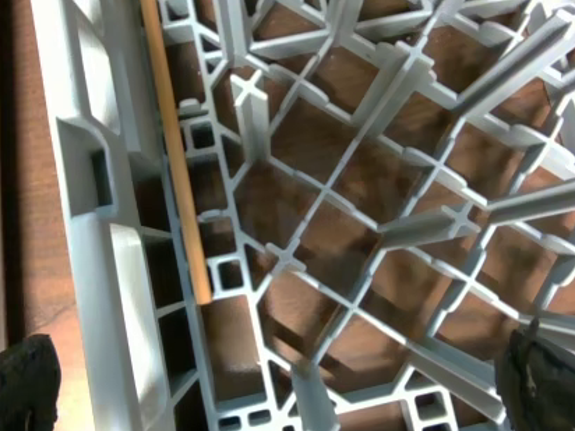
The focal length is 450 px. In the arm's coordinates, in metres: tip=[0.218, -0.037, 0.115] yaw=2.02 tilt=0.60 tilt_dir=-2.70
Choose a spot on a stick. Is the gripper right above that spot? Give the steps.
Stick: at (170, 140)
Spot straight below the gripper: (270, 323)
Gap right in the picture ≈ -0.046 m
Gap up in the picture ≈ 0.082 m
Picture right, in the arm's axes = (cos(yaw), sin(yaw)) = (cos(2.02), sin(2.02)) = (-0.434, 0.901)
Picture up, in the arm's axes = (-sin(yaw), cos(yaw)) = (-0.901, -0.434)
Move = gap right × picture right + gap up × picture up = -0.046 × (-0.434, 0.901) + 0.082 × (-0.901, -0.434) = (-0.054, -0.077) m
Target = tip + move = (0.218, -0.037) + (-0.054, -0.077) = (0.164, -0.114) m
Length of the move = √((-0.054)² + (-0.077)²) = 0.094 m
Lined up (within 0.02 m)? 0.094 ≥ 0.02, so no
